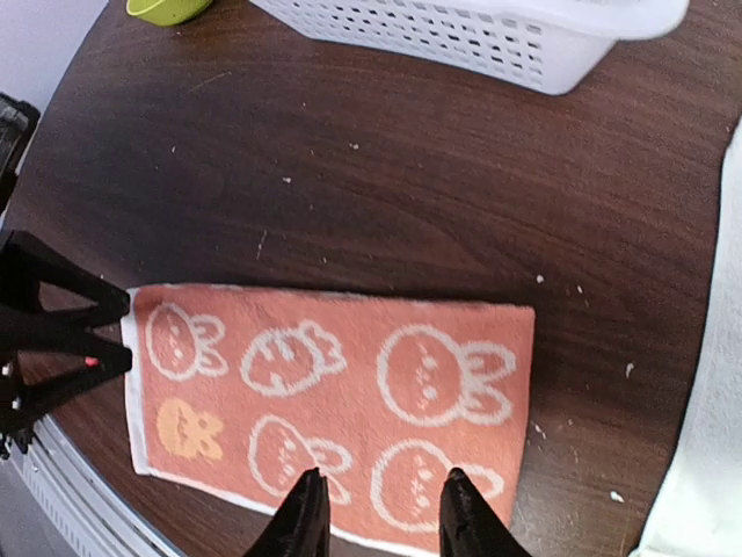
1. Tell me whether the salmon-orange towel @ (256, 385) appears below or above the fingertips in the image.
above
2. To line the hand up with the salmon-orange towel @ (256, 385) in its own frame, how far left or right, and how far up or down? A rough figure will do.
left 7 cm, then down 5 cm
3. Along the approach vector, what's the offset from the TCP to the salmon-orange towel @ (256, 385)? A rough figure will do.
10 cm
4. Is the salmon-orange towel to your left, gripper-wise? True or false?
true
